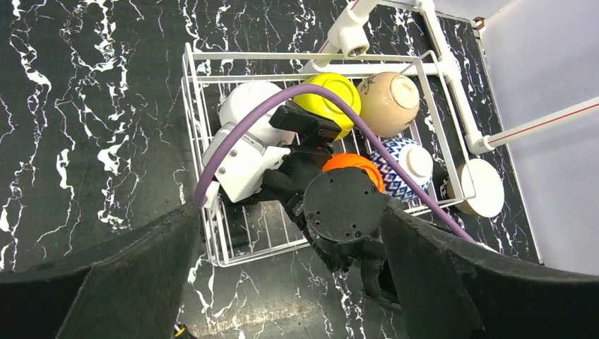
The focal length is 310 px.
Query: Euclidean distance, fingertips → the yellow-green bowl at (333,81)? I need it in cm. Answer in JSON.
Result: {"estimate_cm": 36.1}
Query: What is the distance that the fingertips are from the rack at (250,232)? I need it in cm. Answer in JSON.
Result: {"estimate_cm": 32.5}
